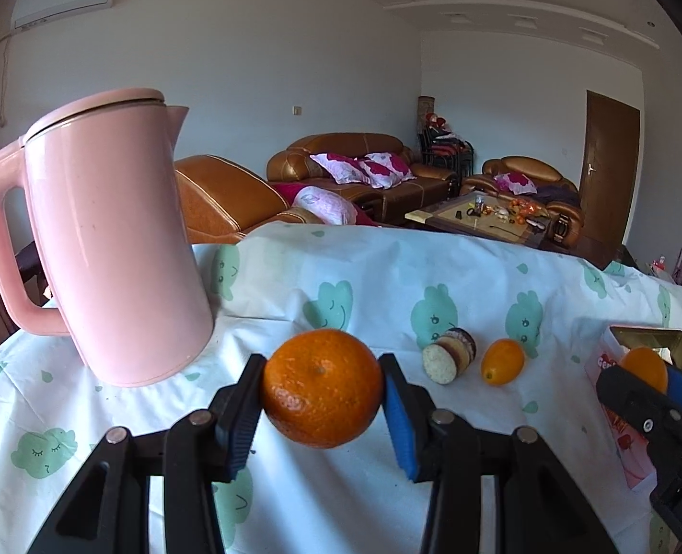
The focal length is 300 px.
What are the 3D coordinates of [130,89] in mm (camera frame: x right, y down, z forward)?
(-130, -122, 121)

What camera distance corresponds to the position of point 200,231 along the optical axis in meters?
1.053

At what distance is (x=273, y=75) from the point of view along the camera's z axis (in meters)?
2.114

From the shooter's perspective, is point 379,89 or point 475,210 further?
point 379,89

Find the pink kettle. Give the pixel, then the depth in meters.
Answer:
(110, 266), 0.147 meters

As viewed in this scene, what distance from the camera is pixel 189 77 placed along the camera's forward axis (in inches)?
62.57

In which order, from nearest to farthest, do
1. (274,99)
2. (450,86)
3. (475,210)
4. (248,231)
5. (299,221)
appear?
1. (248,231)
2. (299,221)
3. (475,210)
4. (274,99)
5. (450,86)

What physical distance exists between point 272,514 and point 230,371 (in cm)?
11.5

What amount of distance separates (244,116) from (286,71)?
2.108 ft

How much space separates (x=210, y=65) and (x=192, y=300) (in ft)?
7.772

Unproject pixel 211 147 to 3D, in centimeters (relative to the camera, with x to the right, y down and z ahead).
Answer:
(-99.4, -102.8, 197.5)

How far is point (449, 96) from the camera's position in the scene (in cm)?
363.0

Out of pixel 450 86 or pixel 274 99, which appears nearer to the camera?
pixel 274 99

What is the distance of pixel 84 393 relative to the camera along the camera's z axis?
0.519ft

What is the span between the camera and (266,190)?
1.073 meters

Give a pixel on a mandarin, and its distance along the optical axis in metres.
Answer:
(322, 387), 0.090 metres

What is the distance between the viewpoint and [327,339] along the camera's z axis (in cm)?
10.4

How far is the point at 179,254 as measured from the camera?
0.199 metres

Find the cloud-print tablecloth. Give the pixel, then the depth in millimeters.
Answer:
(377, 276), 258 millimeters

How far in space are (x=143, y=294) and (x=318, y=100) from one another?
118.76 inches
